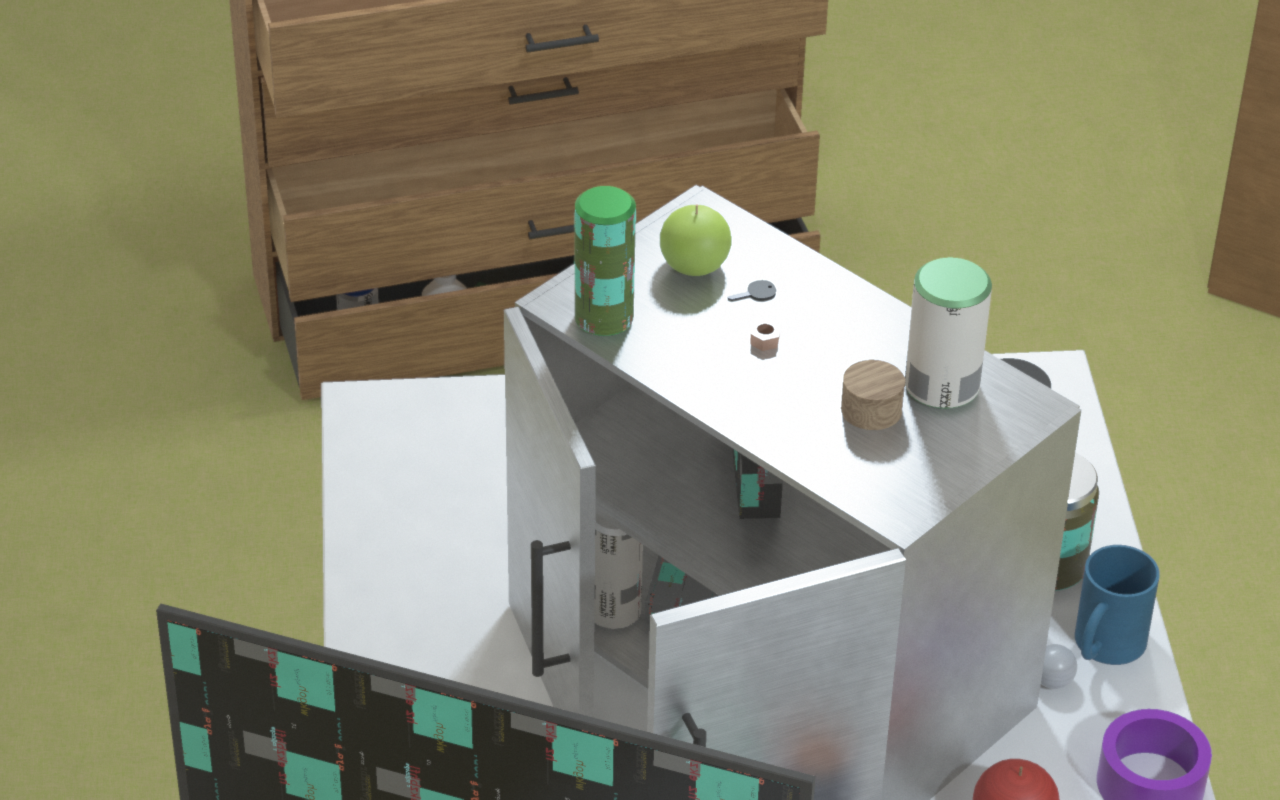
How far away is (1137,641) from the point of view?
296.0cm

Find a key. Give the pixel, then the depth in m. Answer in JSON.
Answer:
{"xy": [757, 291], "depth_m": 2.788}

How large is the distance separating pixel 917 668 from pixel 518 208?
180.7 centimetres

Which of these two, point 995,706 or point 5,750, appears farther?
point 5,750

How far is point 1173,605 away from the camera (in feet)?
13.71

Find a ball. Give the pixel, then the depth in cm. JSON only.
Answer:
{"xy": [1058, 667], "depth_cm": 292.0}

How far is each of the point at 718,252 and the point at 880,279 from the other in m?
1.94

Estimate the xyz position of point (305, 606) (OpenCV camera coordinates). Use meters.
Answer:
(-0.450, 0.278, 4.149)

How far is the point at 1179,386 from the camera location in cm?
451.5

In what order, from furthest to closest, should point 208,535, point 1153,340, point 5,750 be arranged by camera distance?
point 1153,340, point 208,535, point 5,750

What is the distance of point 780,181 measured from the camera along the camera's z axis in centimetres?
446.8

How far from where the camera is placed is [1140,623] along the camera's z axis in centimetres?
294.3

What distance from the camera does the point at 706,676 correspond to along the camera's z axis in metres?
2.54

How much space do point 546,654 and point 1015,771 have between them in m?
0.45

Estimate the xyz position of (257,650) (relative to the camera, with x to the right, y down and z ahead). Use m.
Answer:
(-0.294, 0.192, 2.367)

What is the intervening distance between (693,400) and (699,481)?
8.19 inches

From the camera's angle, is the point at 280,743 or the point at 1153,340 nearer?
the point at 280,743

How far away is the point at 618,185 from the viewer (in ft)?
14.40

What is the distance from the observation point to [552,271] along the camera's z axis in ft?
15.22
